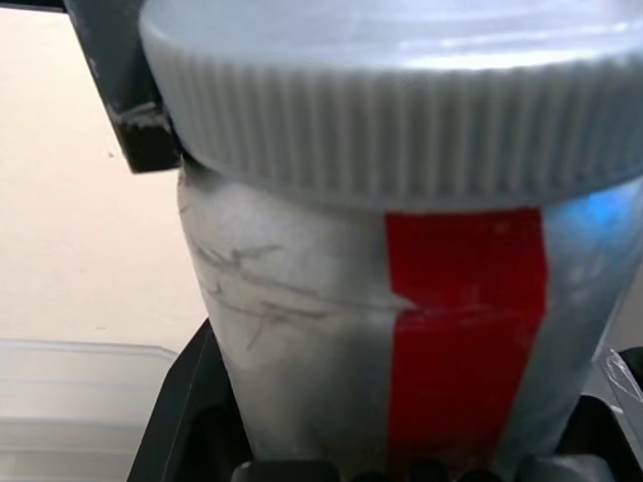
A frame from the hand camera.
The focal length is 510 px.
How far back from the lens is the surface at (211, 427)?
[A] 14.2 cm
[B] 8.4 cm
[B]
What distance is there between the surface at (484, 221) and the surface at (211, 427)?
[A] 0.8 cm
[B] 1.5 cm
[C] 5.7 cm
[D] 2.9 cm
[C]
Checking: how far is the surface at (484, 221) from my camera right now?
[A] 5.5 cm
[B] 8.2 cm
[C] 12.2 cm
[D] 18.2 cm
[A]
